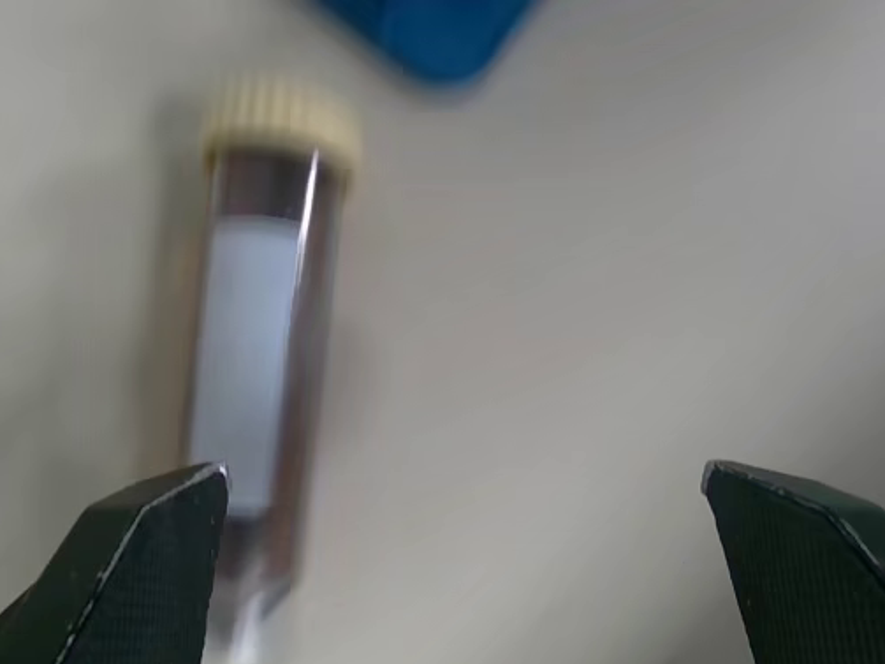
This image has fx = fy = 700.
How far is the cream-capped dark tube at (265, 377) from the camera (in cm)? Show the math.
Actual span ≈ 2.6 cm
Opposite edges: (194, 367), (321, 386)
Span in the image = √((321 − 194)² + (386 − 367)²) = 128 px
Distance = focal length × actual span / span in the image = 700 × 2.6 / 128 = 14.2 cm
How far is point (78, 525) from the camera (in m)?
0.073
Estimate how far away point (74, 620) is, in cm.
6.0
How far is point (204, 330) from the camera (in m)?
0.136
